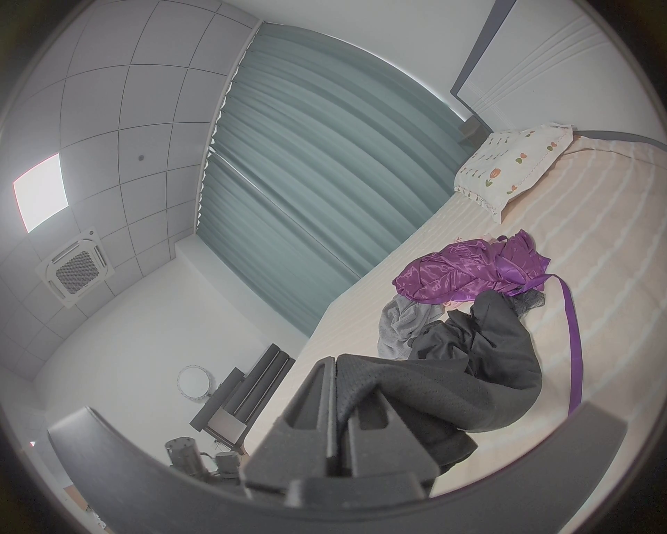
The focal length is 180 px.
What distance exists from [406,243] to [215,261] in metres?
3.02

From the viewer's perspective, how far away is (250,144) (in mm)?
1625

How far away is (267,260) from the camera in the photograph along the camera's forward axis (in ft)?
7.90

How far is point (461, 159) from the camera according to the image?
3.550 ft

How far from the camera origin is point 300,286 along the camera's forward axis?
2422 millimetres

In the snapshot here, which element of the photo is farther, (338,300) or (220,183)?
(220,183)

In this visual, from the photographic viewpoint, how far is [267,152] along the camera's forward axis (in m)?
1.62

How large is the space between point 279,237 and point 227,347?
189.6 cm

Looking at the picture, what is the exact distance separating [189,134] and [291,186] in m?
1.47

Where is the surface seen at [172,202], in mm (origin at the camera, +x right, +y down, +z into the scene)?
(-2269, -917, 1926)

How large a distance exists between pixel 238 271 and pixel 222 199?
122.6cm

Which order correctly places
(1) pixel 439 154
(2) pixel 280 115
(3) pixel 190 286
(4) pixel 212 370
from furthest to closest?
1. (3) pixel 190 286
2. (4) pixel 212 370
3. (2) pixel 280 115
4. (1) pixel 439 154

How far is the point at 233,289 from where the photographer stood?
2.74 metres

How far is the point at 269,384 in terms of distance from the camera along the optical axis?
88.38 inches

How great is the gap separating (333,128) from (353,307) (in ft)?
4.79

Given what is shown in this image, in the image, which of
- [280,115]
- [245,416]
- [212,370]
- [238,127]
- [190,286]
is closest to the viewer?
[280,115]

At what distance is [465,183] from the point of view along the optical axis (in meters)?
0.74

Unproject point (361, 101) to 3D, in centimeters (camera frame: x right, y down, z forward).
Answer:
(22.8, -133.3, 112.1)

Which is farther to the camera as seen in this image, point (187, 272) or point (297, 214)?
point (187, 272)

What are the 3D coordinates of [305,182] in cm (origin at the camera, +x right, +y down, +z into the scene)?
(-27.0, -83.3, 165.5)

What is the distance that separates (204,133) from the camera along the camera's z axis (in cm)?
160.5

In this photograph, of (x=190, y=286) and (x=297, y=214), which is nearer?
(x=297, y=214)

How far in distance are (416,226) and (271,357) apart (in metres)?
2.63
